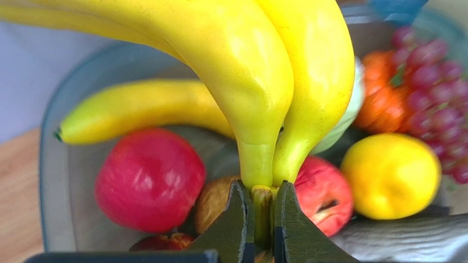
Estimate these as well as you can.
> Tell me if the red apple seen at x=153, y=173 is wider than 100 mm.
No
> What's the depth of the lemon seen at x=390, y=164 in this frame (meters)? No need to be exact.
0.26 m
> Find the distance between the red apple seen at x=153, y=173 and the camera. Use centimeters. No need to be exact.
23 cm
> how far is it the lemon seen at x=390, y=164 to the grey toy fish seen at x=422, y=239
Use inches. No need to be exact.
3 in
